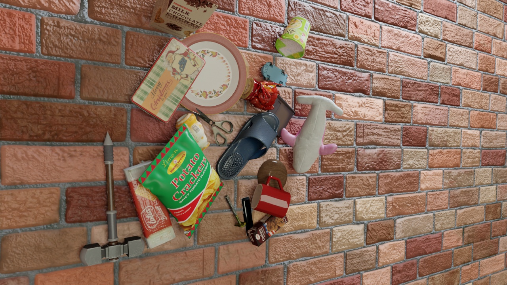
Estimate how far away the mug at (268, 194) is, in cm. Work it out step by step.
Opposite edges: (277, 177), (266, 213)
Real span ~ 11.8 cm
Apparent span = sqrt((277 - 266)**2 + (213 - 177)**2) = 38 px
Focal length ~ 360 px
Depth = focal length * real span / apparent span = 360 * 11.8 / 38 = 111.8 cm
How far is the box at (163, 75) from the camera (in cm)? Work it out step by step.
Opposite edges: (189, 48), (147, 112)
Real span ~ 20.4 cm
Apparent span = sqrt((189 - 147)**2 + (112 - 48)**2) = 77 px
Depth = focal length * real span / apparent span = 360 * 20.4 / 77 = 95.4 cm
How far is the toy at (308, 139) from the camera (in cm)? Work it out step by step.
Opposite edges: (303, 95), (303, 173)
Real span ~ 25.8 cm
Apparent span = 173 - 95 = 78 px
Depth = focal length * real span / apparent span = 360 * 25.8 / 78 = 119.1 cm
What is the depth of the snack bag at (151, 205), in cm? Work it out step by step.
Opposite edges: (136, 164), (162, 244)
Real span ~ 21.9 cm
Apparent span = sqrt((162 - 136)**2 + (244 - 164)**2) = 84 px
Depth = focal length * real span / apparent span = 360 * 21.9 / 84 = 93.9 cm
